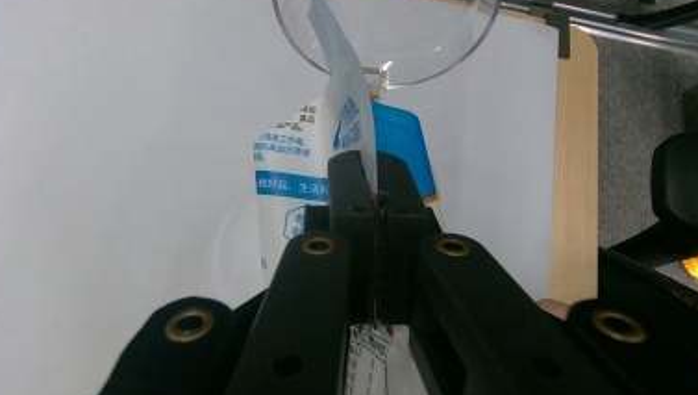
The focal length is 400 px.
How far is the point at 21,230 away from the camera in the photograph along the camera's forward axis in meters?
0.244

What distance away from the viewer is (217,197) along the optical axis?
263mm

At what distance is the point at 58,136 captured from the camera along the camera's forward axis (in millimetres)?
265

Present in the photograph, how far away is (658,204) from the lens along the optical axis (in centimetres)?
33.6

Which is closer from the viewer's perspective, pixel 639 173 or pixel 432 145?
pixel 432 145

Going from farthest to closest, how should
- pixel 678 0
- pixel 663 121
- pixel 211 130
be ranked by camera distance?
pixel 678 0, pixel 663 121, pixel 211 130

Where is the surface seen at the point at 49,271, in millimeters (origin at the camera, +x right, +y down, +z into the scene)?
(-184, 45, 239)

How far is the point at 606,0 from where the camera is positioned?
1.212m

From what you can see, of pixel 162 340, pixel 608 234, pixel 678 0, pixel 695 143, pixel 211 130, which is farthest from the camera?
pixel 678 0

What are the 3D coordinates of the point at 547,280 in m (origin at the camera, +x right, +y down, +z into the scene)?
(0.133, 0.056, 0.274)

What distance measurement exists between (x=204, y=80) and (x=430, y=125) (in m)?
0.168

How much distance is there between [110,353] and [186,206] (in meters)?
0.096

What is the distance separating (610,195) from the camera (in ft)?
3.416

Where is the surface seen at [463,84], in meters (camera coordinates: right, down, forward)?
(0.088, -0.087, 0.310)

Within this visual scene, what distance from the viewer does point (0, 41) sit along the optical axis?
0.281 m

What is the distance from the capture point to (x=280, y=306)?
0.062 m

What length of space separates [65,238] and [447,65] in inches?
9.68

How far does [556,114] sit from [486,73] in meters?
0.070

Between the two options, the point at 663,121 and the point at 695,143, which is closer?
the point at 695,143

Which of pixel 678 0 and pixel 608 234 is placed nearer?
pixel 608 234

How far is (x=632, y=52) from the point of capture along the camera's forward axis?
1.192 metres

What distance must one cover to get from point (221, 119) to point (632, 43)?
4.490 ft
